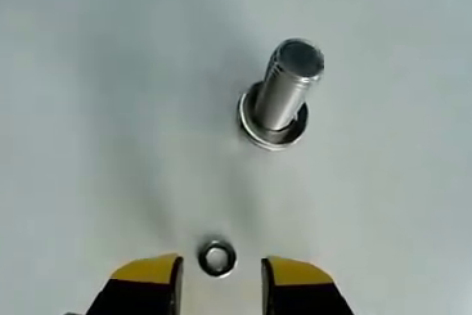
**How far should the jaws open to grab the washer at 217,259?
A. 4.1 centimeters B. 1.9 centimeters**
B. 1.9 centimeters

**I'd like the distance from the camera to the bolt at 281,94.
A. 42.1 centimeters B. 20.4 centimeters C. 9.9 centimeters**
C. 9.9 centimeters

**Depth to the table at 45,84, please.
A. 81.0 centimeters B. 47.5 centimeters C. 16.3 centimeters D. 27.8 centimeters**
C. 16.3 centimeters

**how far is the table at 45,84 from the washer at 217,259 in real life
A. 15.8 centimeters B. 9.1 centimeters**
A. 15.8 centimeters

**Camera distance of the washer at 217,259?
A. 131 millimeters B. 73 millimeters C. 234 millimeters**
A. 131 millimeters

